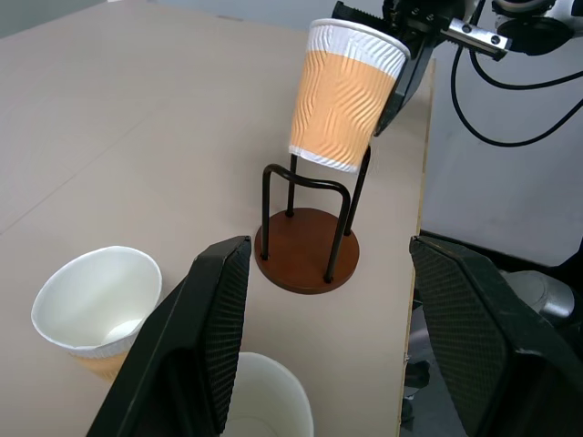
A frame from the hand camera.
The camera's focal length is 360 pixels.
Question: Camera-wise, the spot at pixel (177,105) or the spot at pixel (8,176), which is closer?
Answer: spot at pixel (8,176)

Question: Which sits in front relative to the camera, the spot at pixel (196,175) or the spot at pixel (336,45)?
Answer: spot at pixel (336,45)

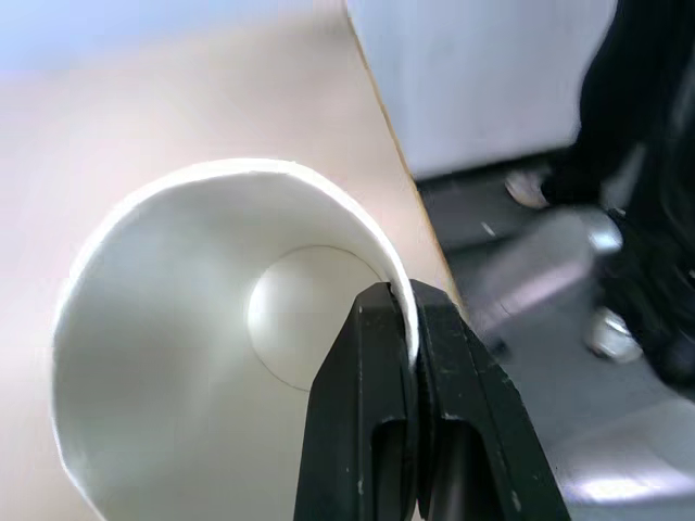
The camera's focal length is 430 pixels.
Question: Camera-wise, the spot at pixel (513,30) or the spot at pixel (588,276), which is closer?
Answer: spot at pixel (588,276)

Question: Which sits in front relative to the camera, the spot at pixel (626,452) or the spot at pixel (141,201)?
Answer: spot at pixel (141,201)

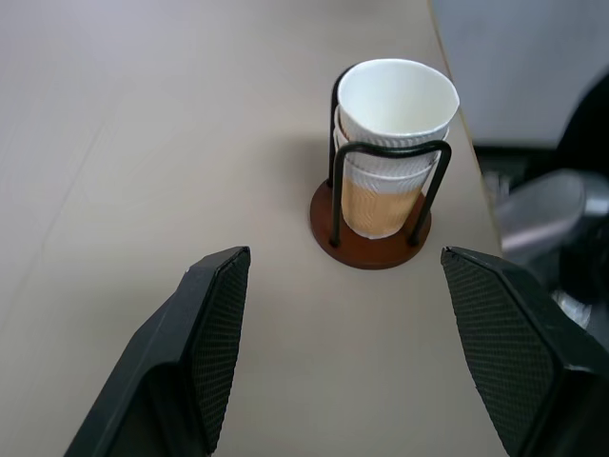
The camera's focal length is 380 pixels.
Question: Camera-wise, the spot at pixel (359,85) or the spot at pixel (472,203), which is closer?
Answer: spot at pixel (359,85)

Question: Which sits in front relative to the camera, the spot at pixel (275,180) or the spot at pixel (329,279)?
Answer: spot at pixel (329,279)

